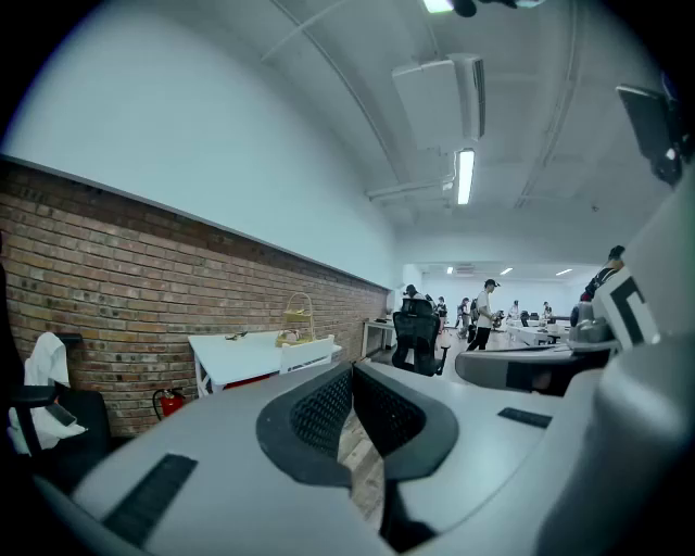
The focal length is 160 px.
### Tell me how far into the scene the point at [313, 135] sits, measured from the camera. Report lengths in centimeters. Leave out the unit.
135

### Tell me how far into the scene the point at [220, 362] sits, measured from the camera. Report lengths in centimeters. Leave out the unit.
56

### Tell me how far into the scene the point at [390, 173] sits, measured from the camera. Report lengths in centimeters. Leave out the unit.
227

### Tell me how far into the scene the point at [427, 189] sits, measured from the camera. Report lengths in centimeters. Leave out the unit.
207

### Tell me how far into the scene the point at [396, 218] sits, measured from the camera. Report lengths in centimeters. Leave out the unit.
353

### Tell me how far into the scene the point at [308, 169] sits, measured from the camera. Report lengths in centimeters. Leave out the unit.
137

### Find the distance between the point at [394, 247] and the camera. Report lengths in centimeters. Leave out the unit.
373

